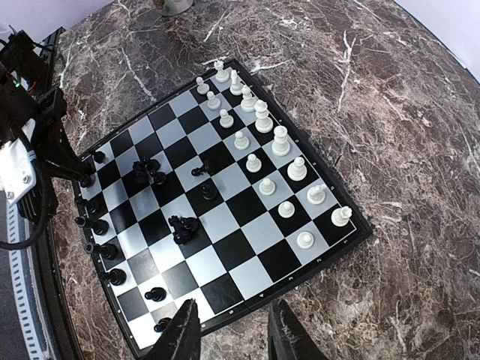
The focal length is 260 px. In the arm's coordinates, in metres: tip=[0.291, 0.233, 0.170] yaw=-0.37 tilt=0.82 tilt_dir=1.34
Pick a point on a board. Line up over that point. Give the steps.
Board: pixel (244, 259)
Where the gripper would land: (258, 289)
Error right in the picture ≈ -0.013 m
Error up in the picture ≈ 0.030 m
Picture right, in the arm's axes = (cos(yaw), sin(yaw)) = (cos(-0.37), sin(-0.37)) = (0.932, -0.362)
Picture up, in the arm's axes = (-sin(yaw), cos(yaw)) = (0.362, 0.932)
Move = error right × picture right + error up × picture up = -0.013 × (0.932, -0.362) + 0.030 × (0.362, 0.932) = (-0.001, 0.033) m
New position = tip + move = (0.291, 0.233) + (-0.001, 0.033) = (0.290, 0.266) m
Distance to move = √((-0.001)² + 0.033²) = 0.033 m
Lined up before the move (within 0.02 m)? 0.033 ≥ 0.02, so no
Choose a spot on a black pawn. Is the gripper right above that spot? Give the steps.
Black pawn: pixel (157, 294)
Where the gripper would land: (258, 289)
Error right in the picture ≈ -0.100 m
Error up in the picture ≈ -0.008 m
Picture right, in the arm's axes = (cos(yaw), sin(yaw)) = (cos(-0.37), sin(-0.37)) = (0.932, -0.362)
Picture up, in the arm's axes = (-sin(yaw), cos(yaw)) = (0.362, 0.932)
Move = error right × picture right + error up × picture up = -0.100 × (0.932, -0.362) + (-0.008) × (0.362, 0.932) = (-0.096, 0.029) m
New position = tip + move = (0.291, 0.233) + (-0.096, 0.029) = (0.195, 0.262) m
Distance to move = √((-0.096)² + 0.029²) = 0.100 m
Lined up (within 0.02 m)? 0.100 ≥ 0.02, so no
